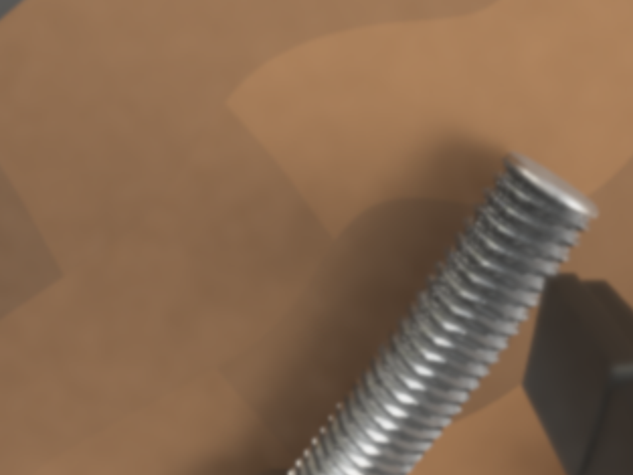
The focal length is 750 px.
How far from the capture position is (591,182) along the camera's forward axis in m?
0.144

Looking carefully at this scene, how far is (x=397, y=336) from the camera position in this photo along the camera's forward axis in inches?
5.43

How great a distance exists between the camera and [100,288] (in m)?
0.144

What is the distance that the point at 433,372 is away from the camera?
0.130m

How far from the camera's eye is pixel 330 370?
15.6cm

